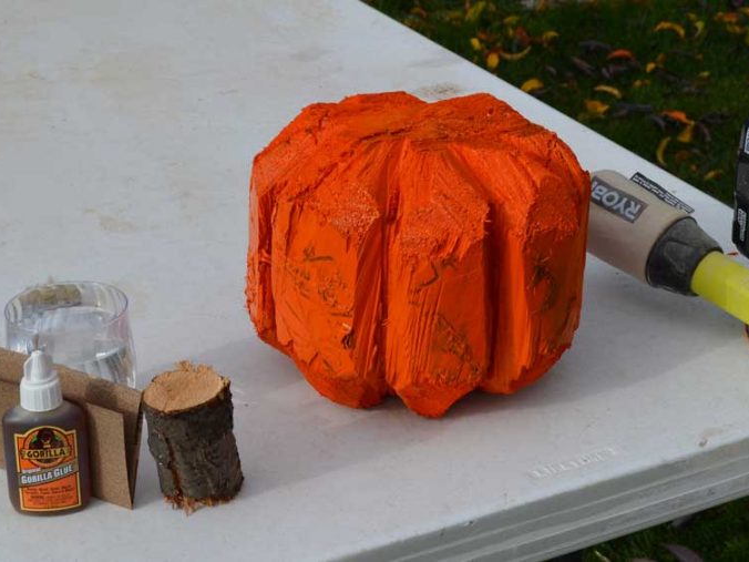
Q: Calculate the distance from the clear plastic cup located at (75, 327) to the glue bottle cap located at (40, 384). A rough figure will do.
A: 0.2 m.
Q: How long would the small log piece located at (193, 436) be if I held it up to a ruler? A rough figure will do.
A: 0.1 m.
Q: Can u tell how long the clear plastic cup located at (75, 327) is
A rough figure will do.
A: 0.1 m.
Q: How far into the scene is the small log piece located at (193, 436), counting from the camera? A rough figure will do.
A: 1.3 m.
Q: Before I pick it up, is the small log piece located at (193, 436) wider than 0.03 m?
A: Yep.
